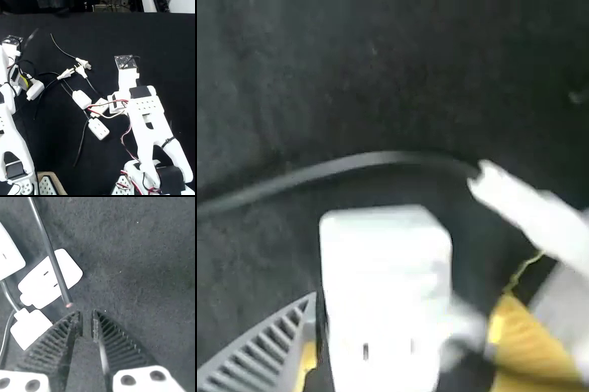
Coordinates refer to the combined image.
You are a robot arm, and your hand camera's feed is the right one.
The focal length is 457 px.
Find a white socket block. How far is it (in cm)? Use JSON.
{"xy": [386, 292], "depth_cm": 10.3}
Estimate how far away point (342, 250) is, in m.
0.10
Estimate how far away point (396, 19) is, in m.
0.10
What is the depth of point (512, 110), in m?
0.11
